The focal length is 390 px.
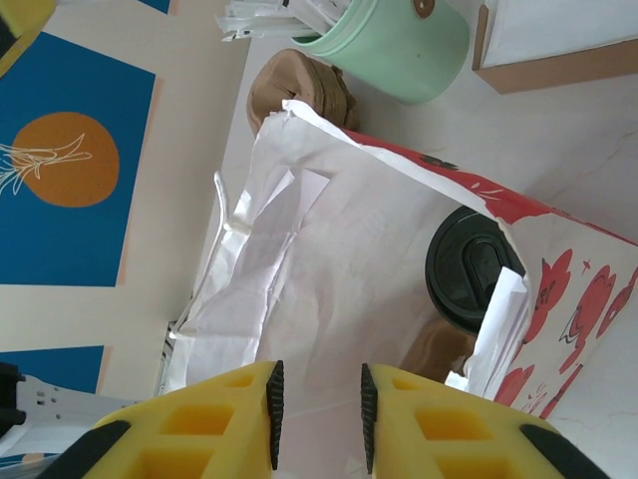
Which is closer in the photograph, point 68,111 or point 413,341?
point 413,341

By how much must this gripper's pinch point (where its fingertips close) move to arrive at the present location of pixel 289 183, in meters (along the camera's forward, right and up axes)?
(0.103, -0.015, 0.062)

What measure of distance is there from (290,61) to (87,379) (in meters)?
0.726

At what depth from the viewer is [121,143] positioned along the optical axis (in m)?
0.709

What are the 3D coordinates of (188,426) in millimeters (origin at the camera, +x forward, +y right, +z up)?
(70, -23, -34)

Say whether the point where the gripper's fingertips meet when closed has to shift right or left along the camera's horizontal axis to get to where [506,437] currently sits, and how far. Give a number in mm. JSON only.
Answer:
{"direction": "right", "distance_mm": 28}

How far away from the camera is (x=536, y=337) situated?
14.4cm

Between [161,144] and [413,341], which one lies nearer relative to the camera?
[413,341]

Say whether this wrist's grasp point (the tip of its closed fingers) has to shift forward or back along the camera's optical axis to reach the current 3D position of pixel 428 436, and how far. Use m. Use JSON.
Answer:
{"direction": "back", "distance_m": 0.024}

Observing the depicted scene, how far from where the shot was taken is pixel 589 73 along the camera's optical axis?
0.299 m

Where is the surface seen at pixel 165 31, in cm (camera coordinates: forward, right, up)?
(71.3, -27.7, 38.2)

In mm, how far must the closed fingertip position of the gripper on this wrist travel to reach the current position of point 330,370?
218

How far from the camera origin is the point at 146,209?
0.766m

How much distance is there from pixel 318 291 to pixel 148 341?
70.2 cm

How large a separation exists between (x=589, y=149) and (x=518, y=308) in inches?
10.22

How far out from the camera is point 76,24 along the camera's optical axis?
2.046ft

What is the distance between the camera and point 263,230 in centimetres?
20.5

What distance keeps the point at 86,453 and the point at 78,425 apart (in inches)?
17.99

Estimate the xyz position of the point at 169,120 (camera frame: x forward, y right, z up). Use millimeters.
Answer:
(756, -285, 231)

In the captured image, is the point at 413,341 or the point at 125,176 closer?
the point at 413,341

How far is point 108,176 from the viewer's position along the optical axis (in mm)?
707

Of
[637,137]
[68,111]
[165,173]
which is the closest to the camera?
[637,137]

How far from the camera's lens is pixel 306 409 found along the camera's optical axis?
0.298 meters

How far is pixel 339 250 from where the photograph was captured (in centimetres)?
25.8

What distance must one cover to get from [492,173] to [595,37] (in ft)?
0.413

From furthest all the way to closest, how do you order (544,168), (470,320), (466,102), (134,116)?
1. (134,116)
2. (466,102)
3. (544,168)
4. (470,320)

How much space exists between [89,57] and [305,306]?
2.084 ft
